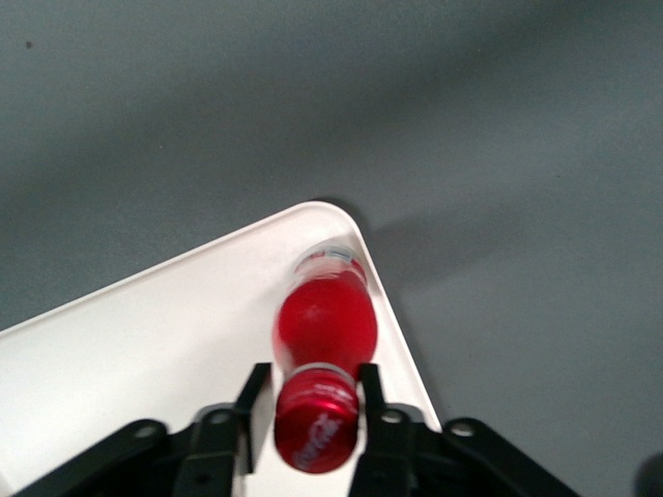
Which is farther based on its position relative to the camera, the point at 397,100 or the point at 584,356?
the point at 584,356

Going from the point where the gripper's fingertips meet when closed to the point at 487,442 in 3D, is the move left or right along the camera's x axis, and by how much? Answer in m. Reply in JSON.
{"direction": "right", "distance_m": 0.046}

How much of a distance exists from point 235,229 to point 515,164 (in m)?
0.212

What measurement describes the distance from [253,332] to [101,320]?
0.120 meters

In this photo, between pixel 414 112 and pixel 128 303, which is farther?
pixel 128 303

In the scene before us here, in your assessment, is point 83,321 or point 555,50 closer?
point 555,50

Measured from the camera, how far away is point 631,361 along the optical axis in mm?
322

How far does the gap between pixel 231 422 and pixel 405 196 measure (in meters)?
0.221

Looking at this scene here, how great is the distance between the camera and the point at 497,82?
279 millimetres

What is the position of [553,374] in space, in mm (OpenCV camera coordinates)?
(177, 103, 324)

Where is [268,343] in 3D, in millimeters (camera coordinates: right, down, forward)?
(-53, 75, 315)

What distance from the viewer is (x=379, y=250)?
0.302 m

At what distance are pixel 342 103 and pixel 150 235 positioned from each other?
0.565ft

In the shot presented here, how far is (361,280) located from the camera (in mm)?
246

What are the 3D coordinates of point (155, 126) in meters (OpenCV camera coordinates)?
(-0.129, -0.087, 0.284)

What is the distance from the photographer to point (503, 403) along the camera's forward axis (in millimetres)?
328

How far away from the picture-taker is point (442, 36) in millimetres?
273

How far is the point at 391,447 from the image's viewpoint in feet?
0.303

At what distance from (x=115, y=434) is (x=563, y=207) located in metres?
0.309

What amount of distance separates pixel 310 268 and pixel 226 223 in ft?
0.343

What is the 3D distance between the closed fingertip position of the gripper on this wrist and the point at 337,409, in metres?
0.044

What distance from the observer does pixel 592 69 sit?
0.913ft

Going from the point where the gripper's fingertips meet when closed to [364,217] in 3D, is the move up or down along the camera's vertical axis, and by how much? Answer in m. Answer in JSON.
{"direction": "up", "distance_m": 0.076}

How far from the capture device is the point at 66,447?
333 mm

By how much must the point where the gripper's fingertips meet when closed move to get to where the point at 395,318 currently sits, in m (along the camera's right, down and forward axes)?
(0.055, 0.001, 0.154)
